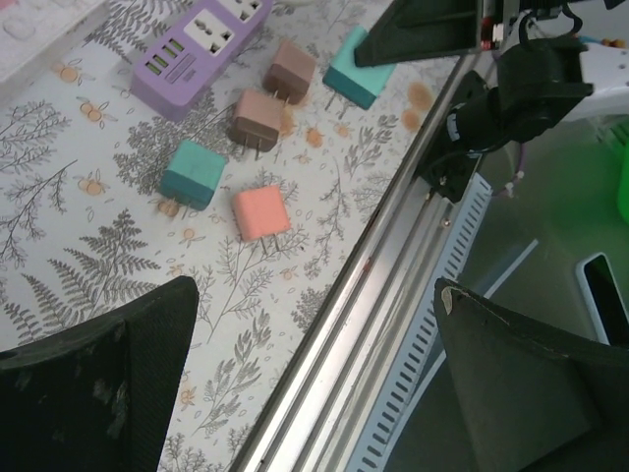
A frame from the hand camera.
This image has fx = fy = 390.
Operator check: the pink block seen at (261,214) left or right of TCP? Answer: Left, no doubt.
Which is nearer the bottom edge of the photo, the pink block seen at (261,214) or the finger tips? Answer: The finger tips are nearer the bottom of the photo than the pink block seen at (261,214).
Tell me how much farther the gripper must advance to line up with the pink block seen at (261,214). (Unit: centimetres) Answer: Approx. 14.5 centimetres.
